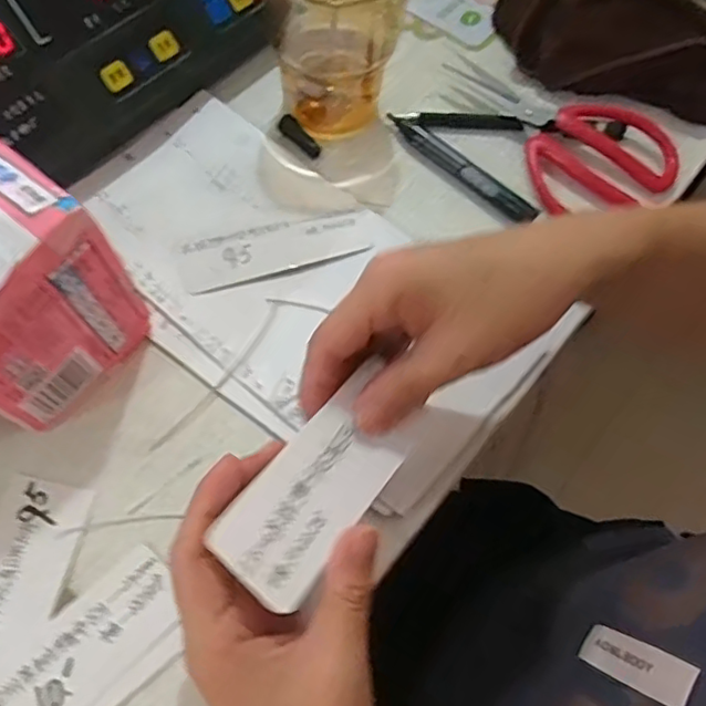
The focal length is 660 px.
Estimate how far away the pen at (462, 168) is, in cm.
41.7
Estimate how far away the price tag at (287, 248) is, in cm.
39.0
